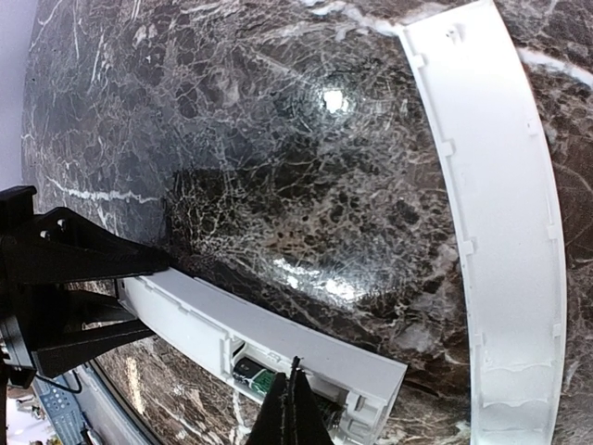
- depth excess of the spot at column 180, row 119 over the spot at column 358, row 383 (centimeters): 5.1
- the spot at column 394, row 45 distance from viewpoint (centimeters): 7.8
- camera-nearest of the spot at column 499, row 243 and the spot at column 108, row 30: spot at column 499, row 243
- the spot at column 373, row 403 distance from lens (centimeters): 8.1
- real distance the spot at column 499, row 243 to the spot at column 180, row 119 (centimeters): 13.6
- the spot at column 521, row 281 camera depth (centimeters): 6.7
